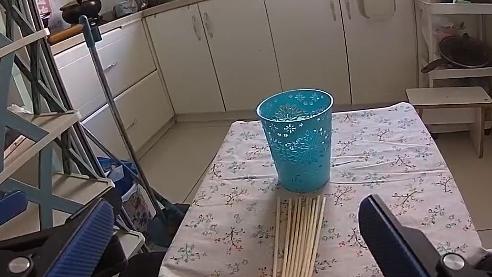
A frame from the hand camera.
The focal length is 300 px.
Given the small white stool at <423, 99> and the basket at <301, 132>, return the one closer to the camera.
the basket
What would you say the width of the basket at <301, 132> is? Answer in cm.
It's about 11.0 centimetres across.
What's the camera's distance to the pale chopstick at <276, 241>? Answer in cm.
Maybe 44.5 centimetres.
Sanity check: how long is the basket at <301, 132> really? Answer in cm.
Maybe 19.3 centimetres.
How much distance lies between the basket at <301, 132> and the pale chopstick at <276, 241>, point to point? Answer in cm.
Roughly 17.9 centimetres in a straight line.
